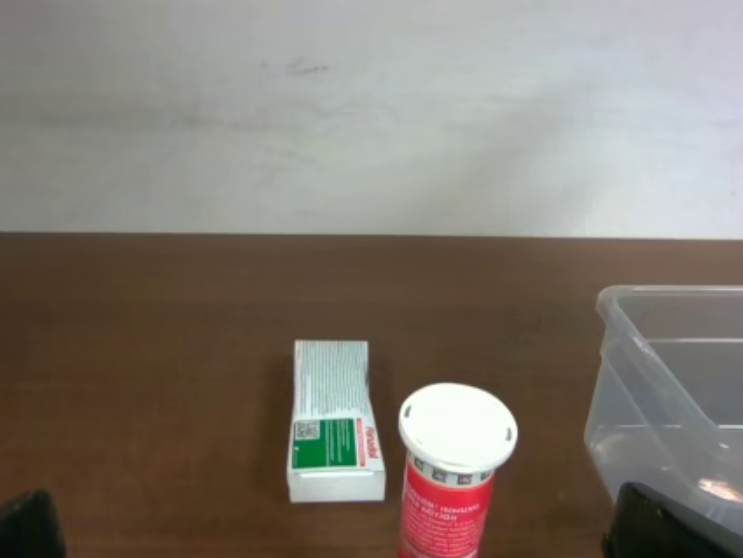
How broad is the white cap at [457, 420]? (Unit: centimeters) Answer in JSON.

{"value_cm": 3.3}

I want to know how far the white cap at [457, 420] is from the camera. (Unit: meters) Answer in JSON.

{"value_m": 0.164}

